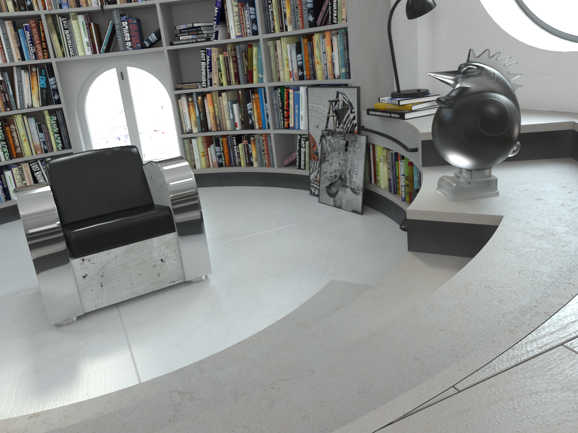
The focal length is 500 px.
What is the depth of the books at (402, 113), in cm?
310.0
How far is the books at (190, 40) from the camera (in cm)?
444.8
